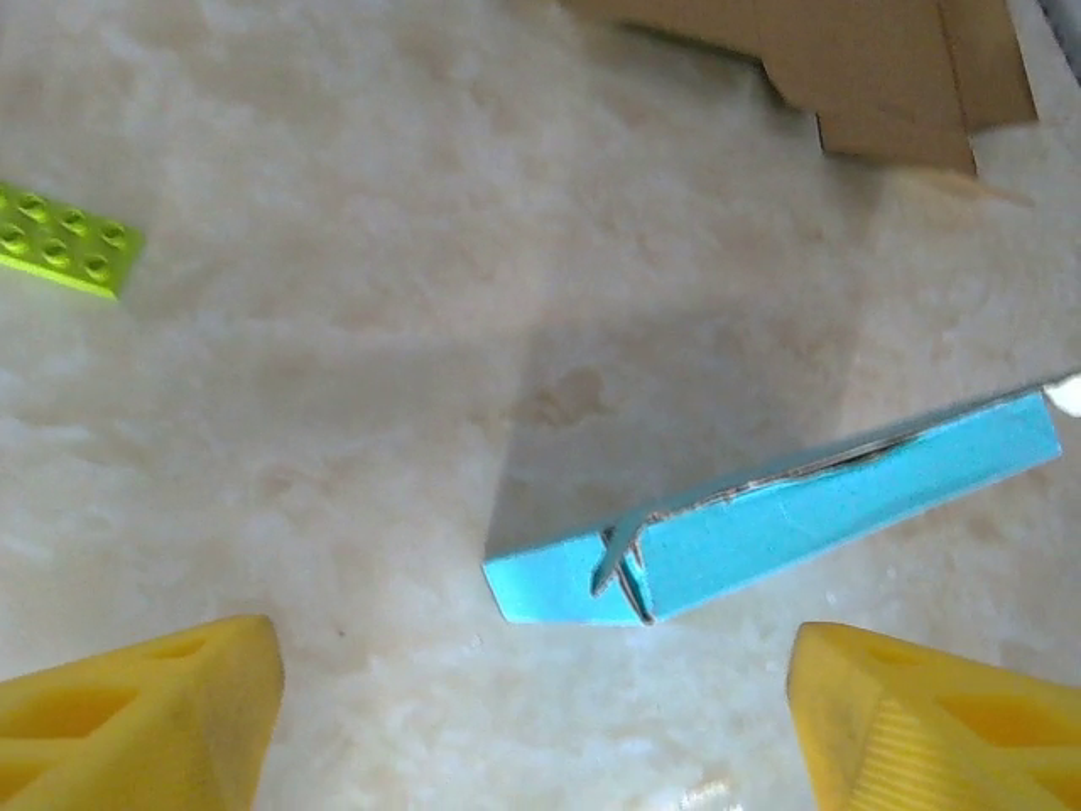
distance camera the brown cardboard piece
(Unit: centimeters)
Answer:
51.4 centimetres.
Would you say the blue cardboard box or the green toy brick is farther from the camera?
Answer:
The green toy brick.
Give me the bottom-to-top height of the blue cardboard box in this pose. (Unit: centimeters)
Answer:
13.6 centimetres.
